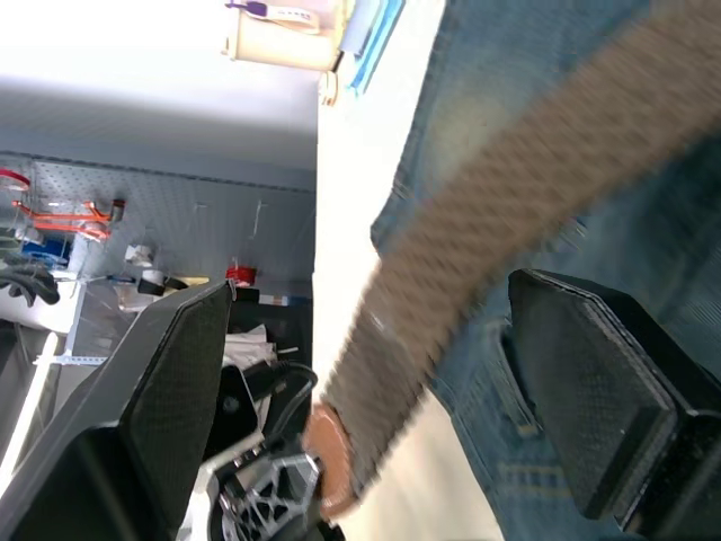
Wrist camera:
Check whether the distance from the camera to the point at <224, 28> exceeds 0.42m.
Yes

Depth reading at the point at <295, 463>?
About 0.150m

Between the point at <685, 311> and the point at <596, 147>, which is nearer the lens?
The point at <596, 147>

0.37m: is the point at <197, 91> farther than that from the camera?
Yes

camera to the point at <690, 327> distance pls
About 0.140m

Kindly provide the distance between the point at <471, 386> and the point at <690, 327>.
About 0.138m

